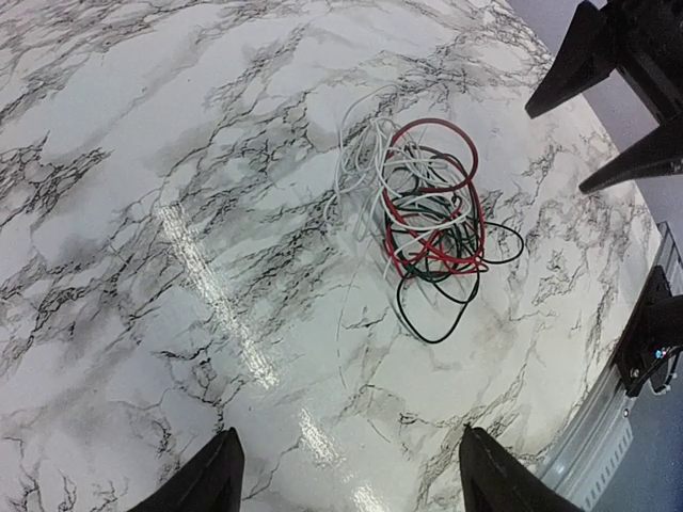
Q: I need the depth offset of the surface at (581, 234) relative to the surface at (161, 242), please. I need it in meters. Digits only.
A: 0.127
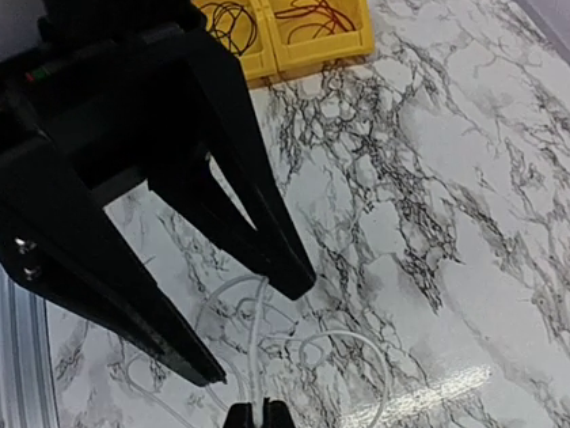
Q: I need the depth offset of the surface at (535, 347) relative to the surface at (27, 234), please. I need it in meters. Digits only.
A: 0.289
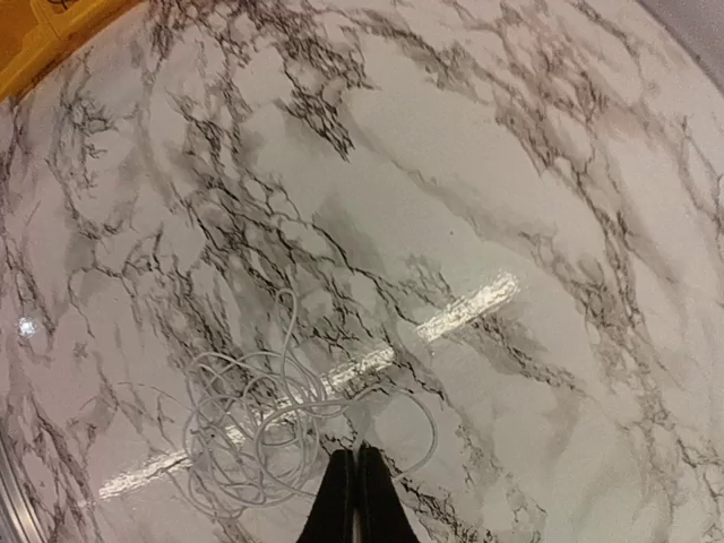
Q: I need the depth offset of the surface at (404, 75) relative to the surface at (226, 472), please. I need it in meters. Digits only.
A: 0.037
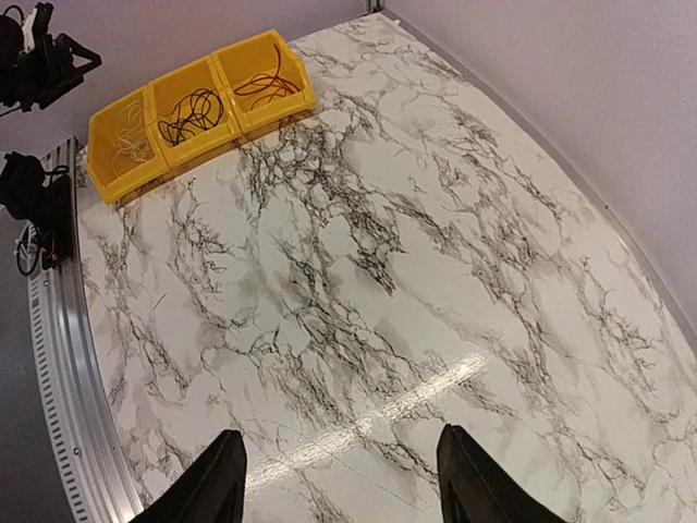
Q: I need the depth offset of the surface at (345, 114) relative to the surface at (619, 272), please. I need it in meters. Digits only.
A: 0.154
